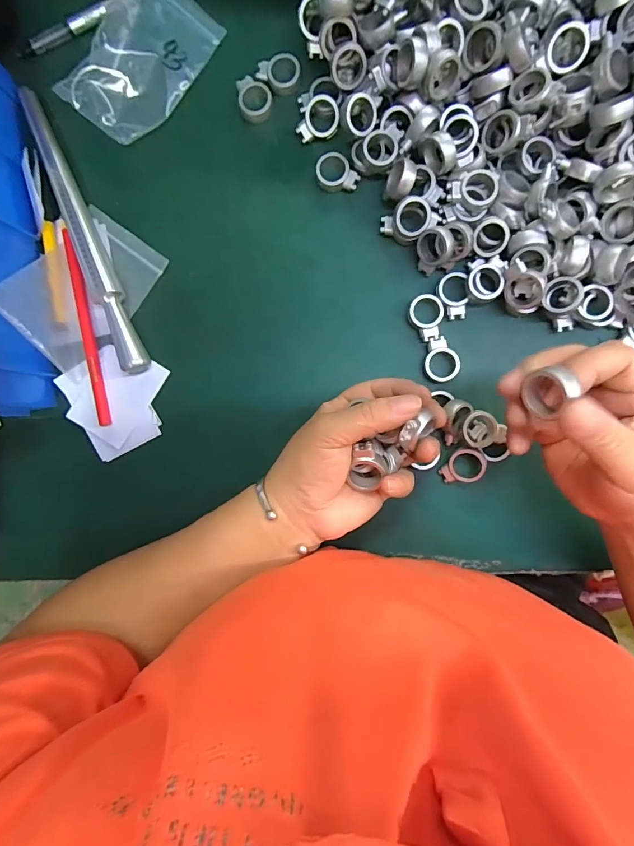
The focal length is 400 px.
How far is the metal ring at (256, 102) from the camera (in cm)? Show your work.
Edge pixels: (254, 78), (254, 124)
Physical span ≈ 3.5 cm
Apparent span = 124 - 78 = 46 px
Depth = focal length · physical span / apparent span = 400 · 3.5 / 46 = 30.4 cm
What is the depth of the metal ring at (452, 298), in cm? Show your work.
Edge pixels: (450, 272), (453, 320)
Physical span ≈ 3.6 cm
Apparent span = √((453 - 450)² + (320 - 272)²) = 48 px
Depth = focal length · physical span / apparent span = 400 · 3.6 / 48 = 30.0 cm
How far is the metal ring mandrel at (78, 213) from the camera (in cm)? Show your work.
Edge pixels: (24, 87), (139, 373)
Physical span ≈ 24.0 cm
Apparent span = √((139 - 24)² + (373 - 87)²) = 308 px
Depth = focal length · physical span / apparent span = 400 · 24.0 / 308 = 31.2 cm
